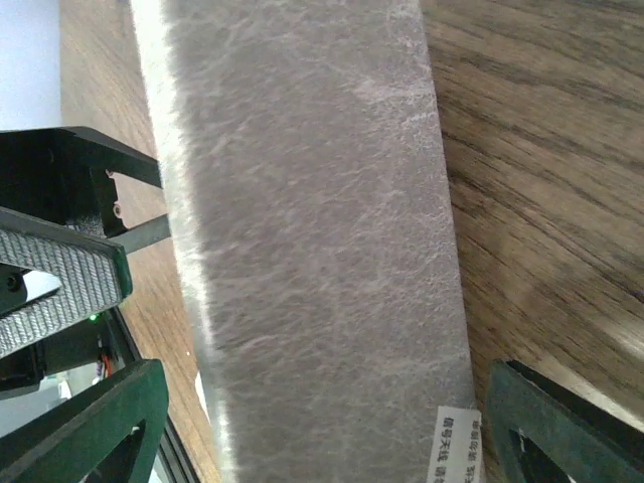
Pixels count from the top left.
Pixel [30, 89] and the raised grey lid at [313, 231] are 626 millimetres apart.
The photo places the raised grey lid at [313, 231] at a depth of 78 millimetres.
Going straight from pixel [105, 268] to pixel [75, 74] covers 446 millimetres.
